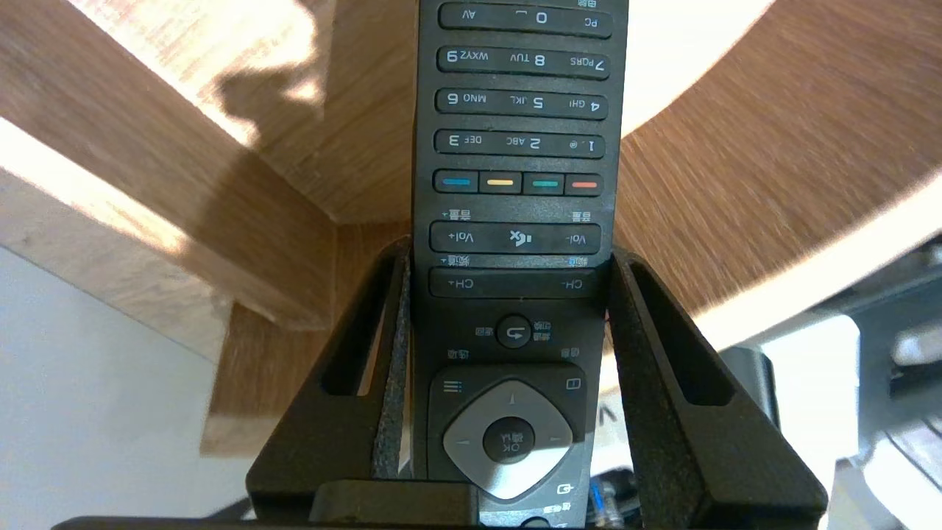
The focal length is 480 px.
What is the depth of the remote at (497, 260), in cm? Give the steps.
True size ≈ 4.2 cm
Edges: (412, 258), (608, 264)
Apparent size = √((608 - 412)² + (264 - 258)²) = 196 px
Depth = focal length × true size / apparent size = 480 × 4.2 / 196 = 10.3 cm
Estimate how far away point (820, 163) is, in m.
0.151
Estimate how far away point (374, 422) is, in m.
0.069
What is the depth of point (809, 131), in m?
0.157
